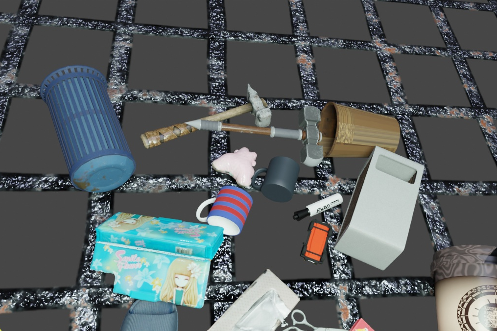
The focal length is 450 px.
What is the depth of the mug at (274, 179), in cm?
100.9
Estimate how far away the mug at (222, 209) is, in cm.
94.4
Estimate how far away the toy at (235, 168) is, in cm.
101.8
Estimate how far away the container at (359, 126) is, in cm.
108.5
